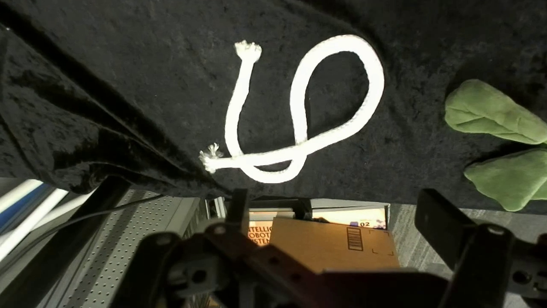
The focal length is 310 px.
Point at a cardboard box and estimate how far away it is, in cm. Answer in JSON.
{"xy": [329, 246], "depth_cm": 85.1}
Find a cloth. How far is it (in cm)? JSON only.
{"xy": [152, 45], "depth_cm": 32.1}
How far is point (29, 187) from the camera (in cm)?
93.9
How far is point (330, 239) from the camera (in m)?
0.871
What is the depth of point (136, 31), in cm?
31.4
